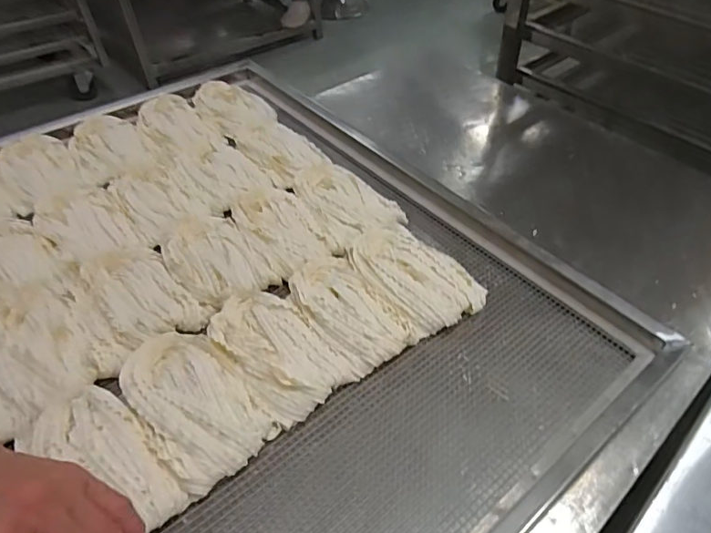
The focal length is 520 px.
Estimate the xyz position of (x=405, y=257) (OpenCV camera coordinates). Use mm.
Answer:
(56, -9, 564)

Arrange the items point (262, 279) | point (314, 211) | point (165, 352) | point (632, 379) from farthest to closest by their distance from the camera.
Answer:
point (314, 211)
point (262, 279)
point (165, 352)
point (632, 379)

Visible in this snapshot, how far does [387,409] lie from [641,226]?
1.425 ft

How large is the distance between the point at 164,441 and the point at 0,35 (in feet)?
8.049

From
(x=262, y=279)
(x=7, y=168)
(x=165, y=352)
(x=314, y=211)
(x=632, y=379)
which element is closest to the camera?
(x=632, y=379)

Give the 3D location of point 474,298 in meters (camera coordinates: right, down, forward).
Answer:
(0.123, 0.033, 0.519)

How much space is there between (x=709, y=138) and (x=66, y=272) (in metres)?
0.970

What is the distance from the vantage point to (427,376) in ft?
1.573

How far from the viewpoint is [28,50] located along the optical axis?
7.326ft

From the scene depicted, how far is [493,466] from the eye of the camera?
0.416 m

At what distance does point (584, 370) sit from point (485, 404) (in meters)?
0.106

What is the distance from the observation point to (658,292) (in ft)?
1.793

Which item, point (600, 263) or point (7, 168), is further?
point (7, 168)

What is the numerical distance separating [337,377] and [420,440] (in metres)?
0.091

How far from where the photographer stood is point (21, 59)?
2278 mm

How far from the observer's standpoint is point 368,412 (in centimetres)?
45.8

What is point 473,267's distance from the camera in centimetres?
57.8

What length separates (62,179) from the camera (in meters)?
0.696

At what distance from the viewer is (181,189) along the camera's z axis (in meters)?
0.668

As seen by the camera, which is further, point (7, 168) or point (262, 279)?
point (7, 168)

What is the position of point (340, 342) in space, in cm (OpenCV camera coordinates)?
(-1.2, 7.1, 48.7)

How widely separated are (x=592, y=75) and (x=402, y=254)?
905 millimetres

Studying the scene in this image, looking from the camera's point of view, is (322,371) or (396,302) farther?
(396,302)
